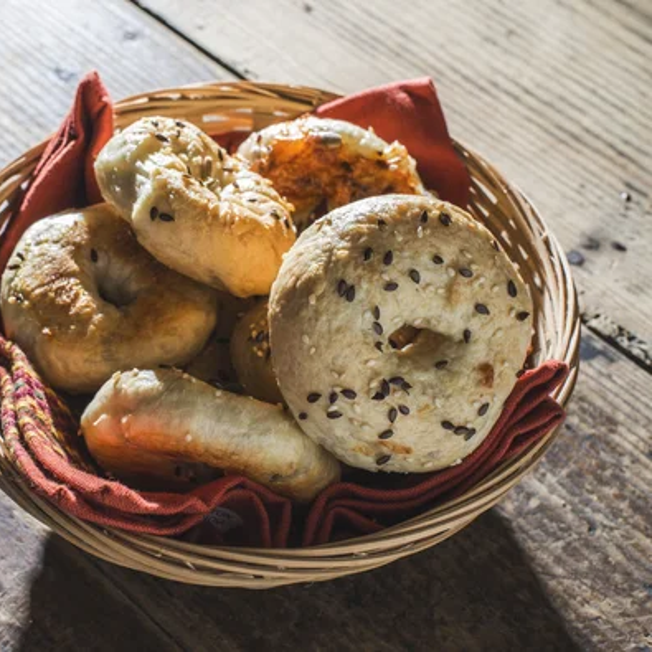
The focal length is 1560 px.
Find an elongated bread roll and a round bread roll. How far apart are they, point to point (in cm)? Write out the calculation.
Elongated bread roll: pixel (200, 436), depth ≈ 55.1 cm
Round bread roll: pixel (398, 334), depth ≈ 60.2 cm
Offset in the image plane ≈ 8.6 cm
Depth offset = 60.2 - 55.1 = 5.1 cm
Straight-line distance = √(offset in the image plane² + depth offset²) = √(8.6² + 5.1²) = 10.0 cm
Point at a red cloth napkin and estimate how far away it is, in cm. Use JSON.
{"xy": [230, 499], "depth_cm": 56.4}
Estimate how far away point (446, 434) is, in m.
0.56
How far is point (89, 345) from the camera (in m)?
0.60
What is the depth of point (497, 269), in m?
0.57
